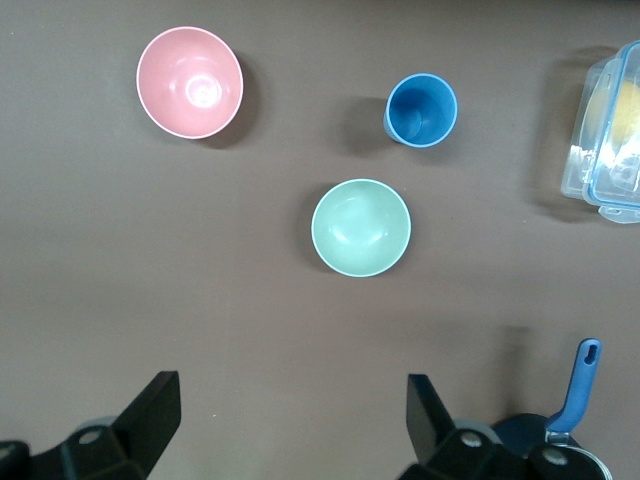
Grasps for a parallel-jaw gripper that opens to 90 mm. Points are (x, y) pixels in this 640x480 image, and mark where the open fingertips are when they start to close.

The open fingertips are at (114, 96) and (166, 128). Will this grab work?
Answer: No

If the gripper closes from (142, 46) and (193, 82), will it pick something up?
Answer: Yes

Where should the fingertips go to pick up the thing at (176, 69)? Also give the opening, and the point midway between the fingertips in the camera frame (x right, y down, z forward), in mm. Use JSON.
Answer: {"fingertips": [[204, 76], [228, 37]], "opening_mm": 59, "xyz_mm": [-141, -246, 511]}

